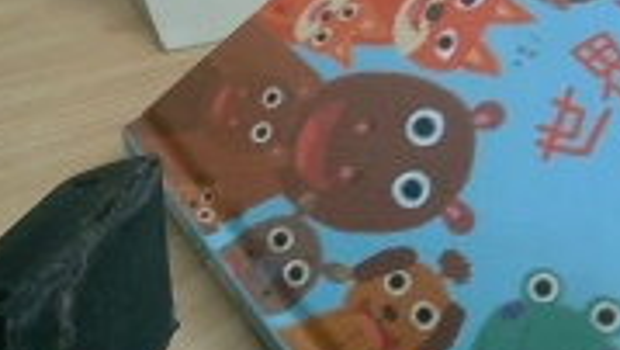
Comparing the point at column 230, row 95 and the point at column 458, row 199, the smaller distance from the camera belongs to the point at column 458, row 199.
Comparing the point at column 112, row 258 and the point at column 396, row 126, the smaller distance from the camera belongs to the point at column 112, row 258.
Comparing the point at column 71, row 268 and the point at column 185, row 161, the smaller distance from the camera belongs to the point at column 71, row 268.
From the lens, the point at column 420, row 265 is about 0.18 metres away.
